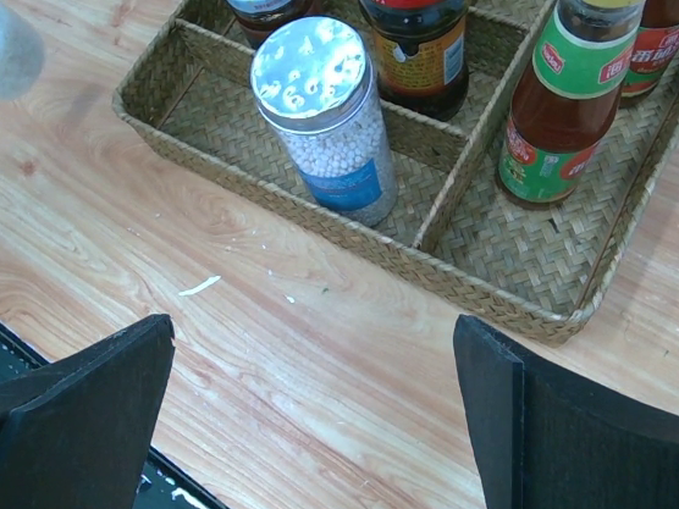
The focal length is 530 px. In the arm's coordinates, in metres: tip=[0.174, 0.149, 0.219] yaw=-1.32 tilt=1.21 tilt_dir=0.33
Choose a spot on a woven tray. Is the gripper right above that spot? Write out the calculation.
Woven tray: pixel (518, 264)
Spot straight below the gripper: (384, 392)
Offset right in the image ≈ 0.091 m
Offset up in the image ≈ 0.082 m
Image right, in the arm's axes = (cos(yaw), sin(yaw)) = (cos(-1.32), sin(-1.32)) = (0.248, -0.969)
Image up, in the arm's axes = (-sin(yaw), cos(yaw)) = (0.969, 0.248)
Move = offset right × image right + offset up × image up = 0.091 × (0.248, -0.969) + 0.082 × (0.969, 0.248) = (0.102, -0.068) m
New position = tip + move = (0.174, 0.149) + (0.102, -0.068) = (0.276, 0.081) m
Length of the move = √(0.102² + (-0.068)²) = 0.123 m
Lined up (within 0.02 m)? 0.123 ≥ 0.02, so no
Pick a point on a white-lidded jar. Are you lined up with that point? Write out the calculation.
White-lidded jar: pixel (313, 75)
Spot straight below the gripper: (384, 392)
Offset right in the image ≈ -0.014 m
Offset up in the image ≈ 0.130 m
Image right, in the arm's axes = (cos(yaw), sin(yaw)) = (cos(-1.32), sin(-1.32)) = (0.248, -0.969)
Image up, in the arm's axes = (-sin(yaw), cos(yaw)) = (0.969, 0.248)
Move = offset right × image right + offset up × image up = -0.014 × (0.248, -0.969) + 0.130 × (0.969, 0.248) = (0.122, 0.046) m
New position = tip + move = (0.174, 0.149) + (0.122, 0.046) = (0.296, 0.195) m
Length of the move = √(0.122² + 0.046²) = 0.130 m
Lined up (within 0.02 m)? 0.130 ≥ 0.02, so no
